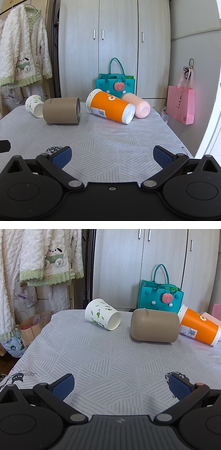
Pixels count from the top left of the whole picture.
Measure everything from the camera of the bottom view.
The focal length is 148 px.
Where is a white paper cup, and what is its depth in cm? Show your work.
Location: (102, 314)
Endpoints: (87, 306), (121, 321)
Size in pixels = √((121 − 87)² + (321 − 306)²) = 37 px
Real size ≈ 9.9 cm
Distance = focal length × real size ÷ size in pixels = 148 × 9.9 ÷ 37 = 39.6 cm
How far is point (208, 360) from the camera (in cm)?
29.7
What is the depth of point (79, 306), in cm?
128.4
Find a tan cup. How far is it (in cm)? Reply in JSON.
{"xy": [154, 325], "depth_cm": 31.1}
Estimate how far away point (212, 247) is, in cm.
88.2
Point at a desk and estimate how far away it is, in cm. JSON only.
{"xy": [118, 360], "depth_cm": 27.7}
